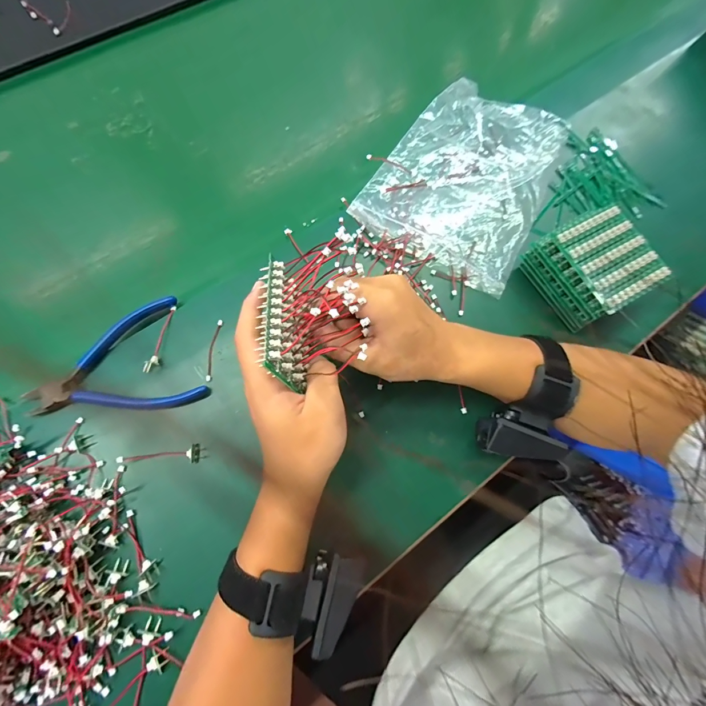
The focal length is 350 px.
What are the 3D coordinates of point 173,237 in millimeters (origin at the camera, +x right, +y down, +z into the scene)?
(-193, -124, 372)

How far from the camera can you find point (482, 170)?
386 mm

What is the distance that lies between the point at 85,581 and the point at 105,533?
0.102ft

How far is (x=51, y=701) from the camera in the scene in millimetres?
239

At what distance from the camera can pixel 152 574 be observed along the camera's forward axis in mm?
267

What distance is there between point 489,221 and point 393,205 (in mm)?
106

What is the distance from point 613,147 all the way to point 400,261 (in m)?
0.308

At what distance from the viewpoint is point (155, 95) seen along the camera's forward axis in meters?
0.426

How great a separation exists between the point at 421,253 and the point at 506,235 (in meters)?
0.098

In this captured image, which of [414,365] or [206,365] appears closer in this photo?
[414,365]

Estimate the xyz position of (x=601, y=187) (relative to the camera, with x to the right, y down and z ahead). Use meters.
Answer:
(0.285, -0.191, 0.398)

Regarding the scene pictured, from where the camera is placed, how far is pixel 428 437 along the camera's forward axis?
1.022ft

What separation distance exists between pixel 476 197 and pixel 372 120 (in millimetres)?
156

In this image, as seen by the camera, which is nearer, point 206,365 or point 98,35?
point 206,365

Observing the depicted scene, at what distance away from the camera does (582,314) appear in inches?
12.67

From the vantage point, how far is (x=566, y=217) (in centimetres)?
38.7

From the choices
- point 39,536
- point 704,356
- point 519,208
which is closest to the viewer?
point 39,536

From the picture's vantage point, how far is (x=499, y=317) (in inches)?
13.68

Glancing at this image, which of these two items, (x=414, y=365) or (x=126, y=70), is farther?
(x=126, y=70)

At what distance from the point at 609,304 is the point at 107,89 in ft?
2.074

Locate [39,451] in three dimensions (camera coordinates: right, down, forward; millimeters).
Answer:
(-260, 82, 287)

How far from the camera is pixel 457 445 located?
1.018 ft

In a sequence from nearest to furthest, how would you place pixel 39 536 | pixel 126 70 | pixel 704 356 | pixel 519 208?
pixel 39 536
pixel 519 208
pixel 126 70
pixel 704 356
